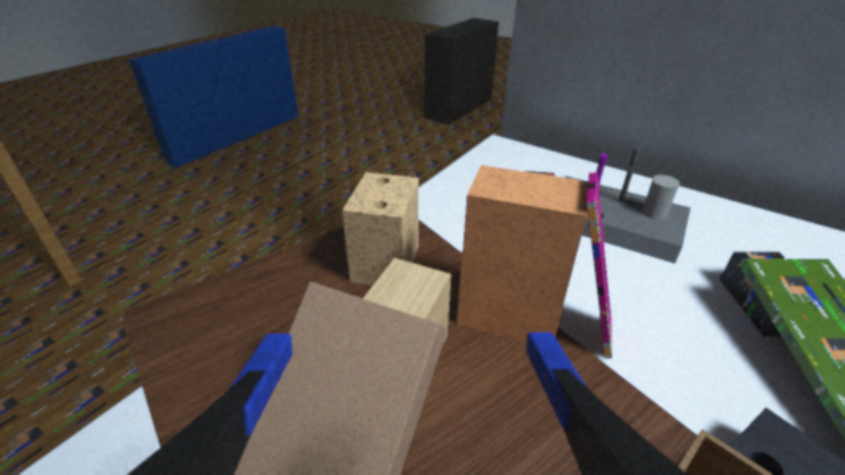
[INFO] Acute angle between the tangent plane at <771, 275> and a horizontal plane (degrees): 10 degrees
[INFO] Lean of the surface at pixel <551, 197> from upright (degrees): 90 degrees
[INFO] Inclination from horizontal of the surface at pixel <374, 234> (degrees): 90 degrees
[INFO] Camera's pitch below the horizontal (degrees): 37 degrees
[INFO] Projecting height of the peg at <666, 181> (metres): 0.038 m
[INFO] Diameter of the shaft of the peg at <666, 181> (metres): 0.025 m
